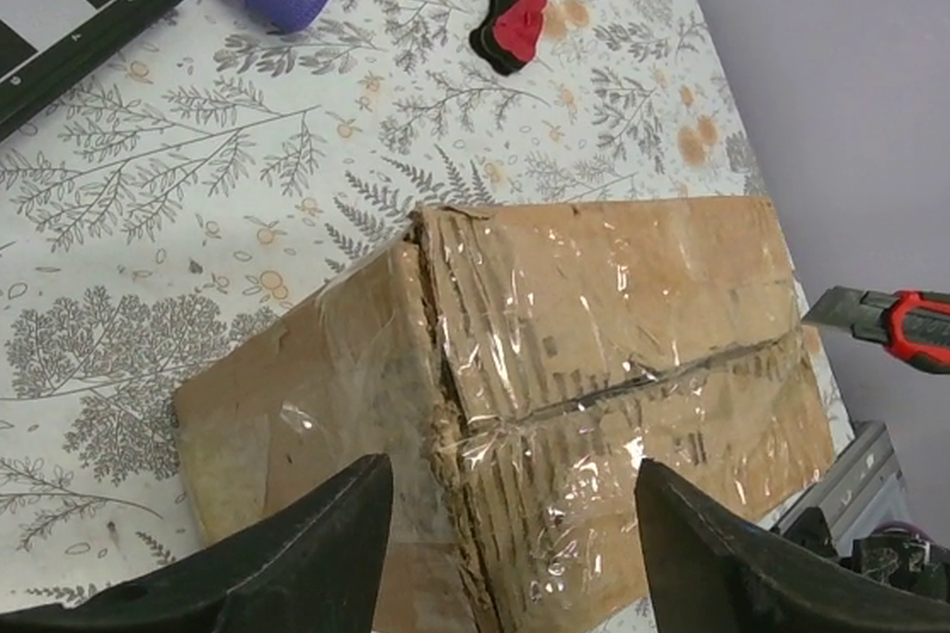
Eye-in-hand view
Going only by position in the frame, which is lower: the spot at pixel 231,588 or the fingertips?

The spot at pixel 231,588.

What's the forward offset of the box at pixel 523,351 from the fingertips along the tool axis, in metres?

0.025 metres forward.

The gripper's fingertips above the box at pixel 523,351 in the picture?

No.

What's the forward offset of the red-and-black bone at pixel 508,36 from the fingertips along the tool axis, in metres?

0.407 metres forward.

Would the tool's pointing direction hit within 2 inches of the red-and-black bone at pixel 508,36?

no

